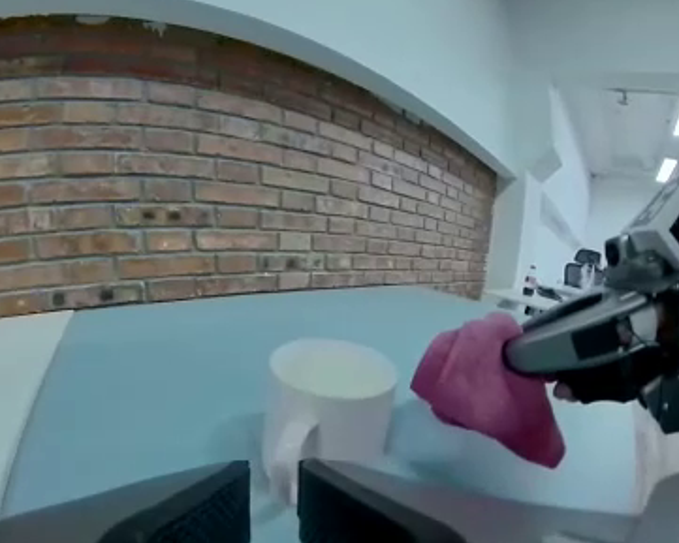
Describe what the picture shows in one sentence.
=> A gripper holds a pink cloth over a light blue table next to a white mug, with a brick wall in the background.
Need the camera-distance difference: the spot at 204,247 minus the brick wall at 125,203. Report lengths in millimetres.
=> ~135 mm.
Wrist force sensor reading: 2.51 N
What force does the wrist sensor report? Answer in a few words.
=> 2.51 N
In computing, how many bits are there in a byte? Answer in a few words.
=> Eight bits
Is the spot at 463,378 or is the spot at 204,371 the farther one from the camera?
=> The spot at 204,371.
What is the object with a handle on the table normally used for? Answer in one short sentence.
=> It is normally used for drinking hot drinks such as coffee or tea.
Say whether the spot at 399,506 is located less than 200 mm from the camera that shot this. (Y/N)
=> Y.
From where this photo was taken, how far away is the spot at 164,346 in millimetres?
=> ~348 mm.
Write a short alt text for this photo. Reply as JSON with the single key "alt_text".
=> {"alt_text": "A white mug on a pale blue tabletop beside a pink cloth held by a robotic gripper, with a brick wall behind."}
